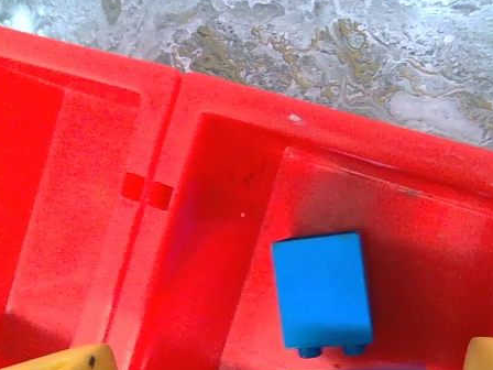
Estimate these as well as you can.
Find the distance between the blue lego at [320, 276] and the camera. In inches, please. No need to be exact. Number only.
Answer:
6
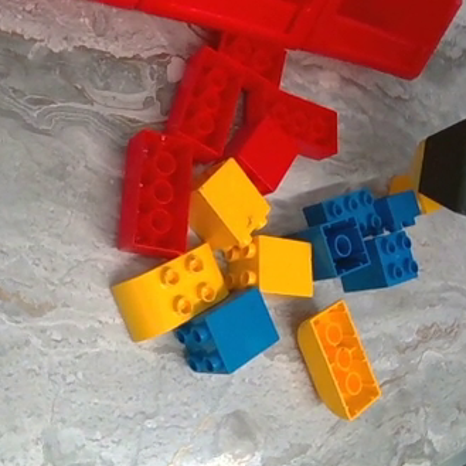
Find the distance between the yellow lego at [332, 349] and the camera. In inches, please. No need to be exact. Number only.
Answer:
13
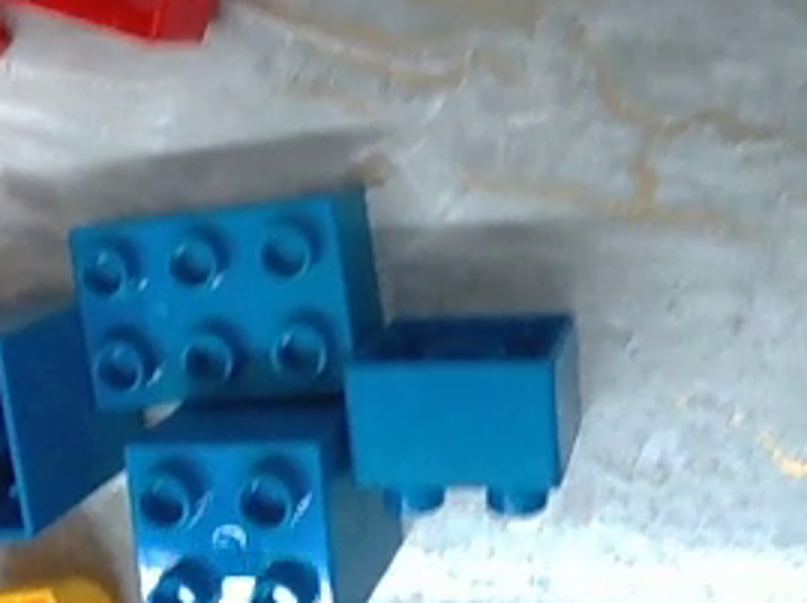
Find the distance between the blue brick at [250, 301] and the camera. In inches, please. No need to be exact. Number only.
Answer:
7
